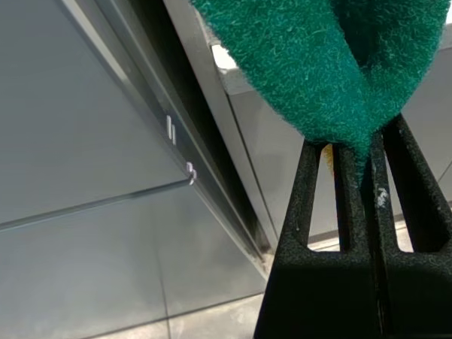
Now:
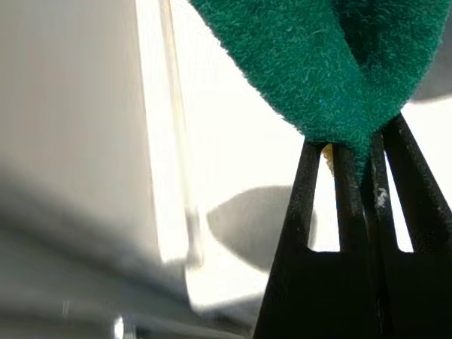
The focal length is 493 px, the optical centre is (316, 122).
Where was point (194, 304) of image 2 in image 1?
[220, 69]
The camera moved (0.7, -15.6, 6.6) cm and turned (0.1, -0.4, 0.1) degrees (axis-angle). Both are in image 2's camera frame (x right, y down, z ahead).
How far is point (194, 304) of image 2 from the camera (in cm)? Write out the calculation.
In image 1: (220, 69)
Lens distortion: small
Corrected for the turn = (220, 69) rotated by (-0.1, 0.4, -0.1) degrees = (223, 70)
Parallax in y = 70 - 304 = -234 px
Pixels from centre = 70 - 122 = -52 px
Depth = (focal length * move down - pixels from centre * move ahead) / parallax = (493 * (-15.6) - (-52) * 6.6) / (-234) = (-7690.8 - (-343.2)) / (-234) = -7347.6 / (-234) = 31.4 cm
